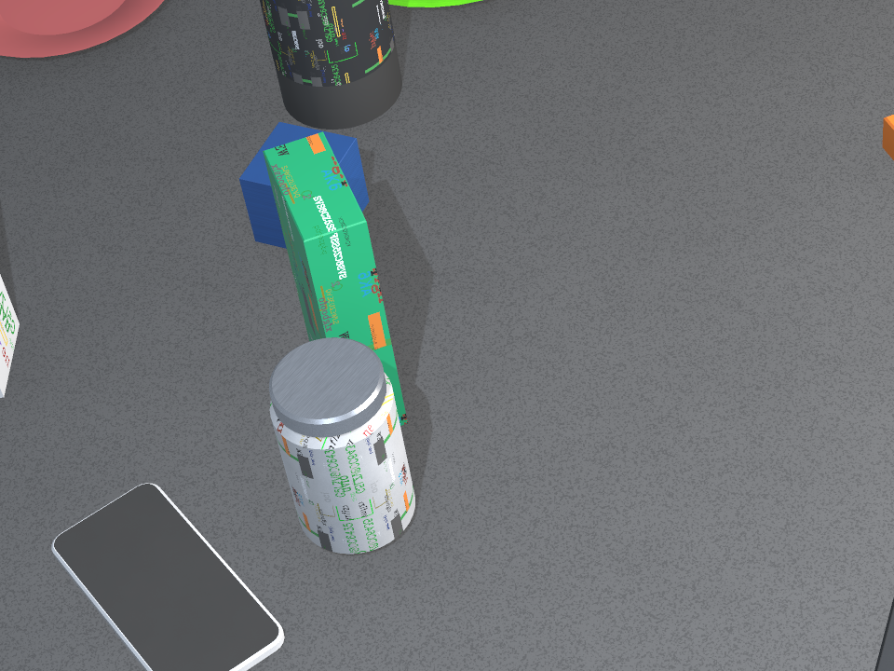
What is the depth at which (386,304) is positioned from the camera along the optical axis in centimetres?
138.4

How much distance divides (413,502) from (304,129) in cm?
30.2

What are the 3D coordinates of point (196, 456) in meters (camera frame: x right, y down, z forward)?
(-0.155, 0.075, 1.313)

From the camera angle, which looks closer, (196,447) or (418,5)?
(196,447)

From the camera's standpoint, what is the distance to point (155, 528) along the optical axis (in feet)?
4.157

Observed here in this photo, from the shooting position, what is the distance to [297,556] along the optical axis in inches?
49.21

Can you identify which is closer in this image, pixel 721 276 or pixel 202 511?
pixel 202 511

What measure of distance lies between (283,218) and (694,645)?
34.3cm

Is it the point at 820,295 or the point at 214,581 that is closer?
the point at 214,581

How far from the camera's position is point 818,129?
1.449 m

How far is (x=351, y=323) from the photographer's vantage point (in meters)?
1.235

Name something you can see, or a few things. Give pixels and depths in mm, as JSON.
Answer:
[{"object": "box", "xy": [330, 251], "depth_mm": 1190}]

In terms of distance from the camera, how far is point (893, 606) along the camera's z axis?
116.7 cm

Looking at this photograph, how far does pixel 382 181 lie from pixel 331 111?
70mm

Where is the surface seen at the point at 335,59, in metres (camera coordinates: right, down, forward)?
(-0.077, -0.191, 1.462)

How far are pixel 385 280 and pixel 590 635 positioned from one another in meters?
0.319

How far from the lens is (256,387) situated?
4.420ft

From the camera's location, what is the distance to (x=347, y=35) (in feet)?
4.762
